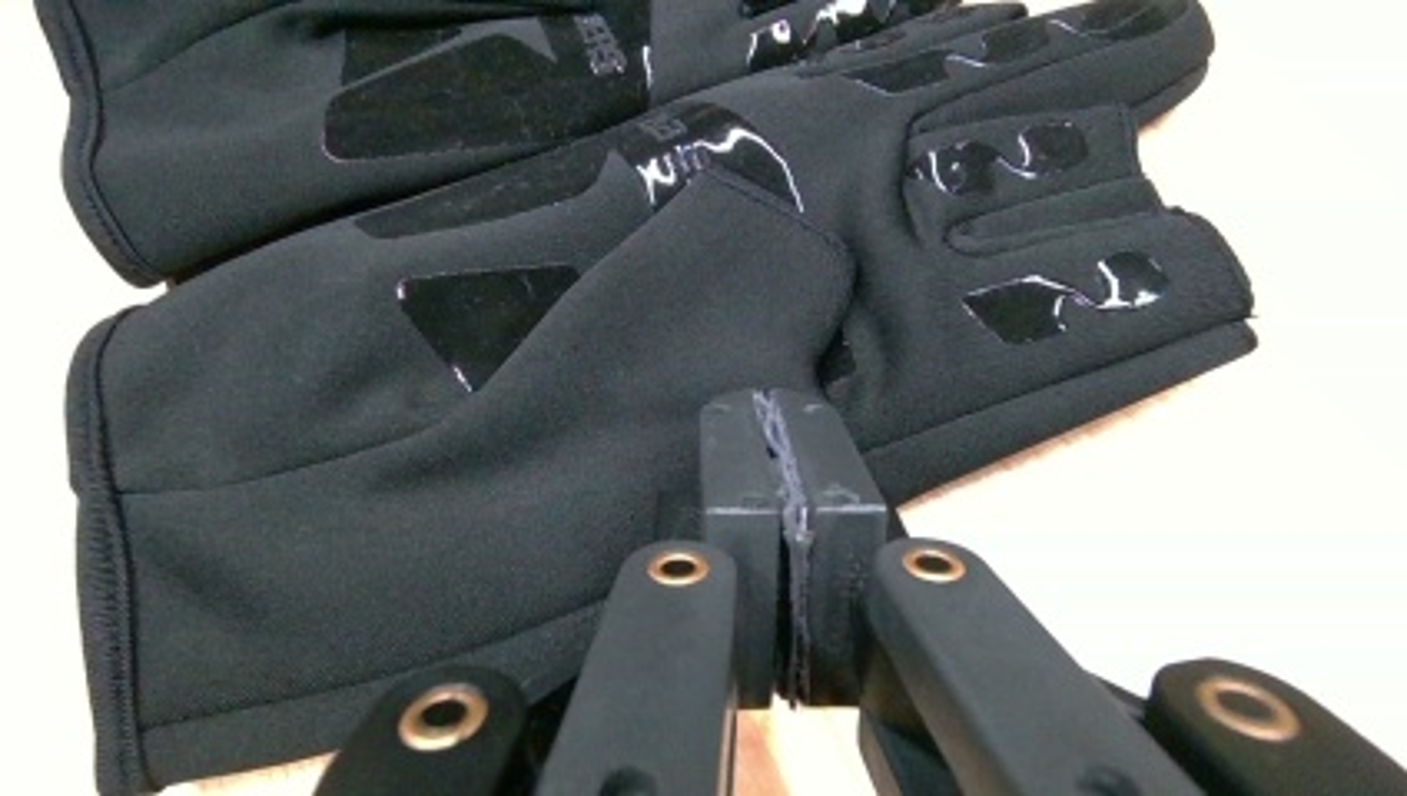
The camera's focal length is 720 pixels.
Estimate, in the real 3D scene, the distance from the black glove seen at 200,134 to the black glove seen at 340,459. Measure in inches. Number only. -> 3.4
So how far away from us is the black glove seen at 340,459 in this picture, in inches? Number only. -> 4.8
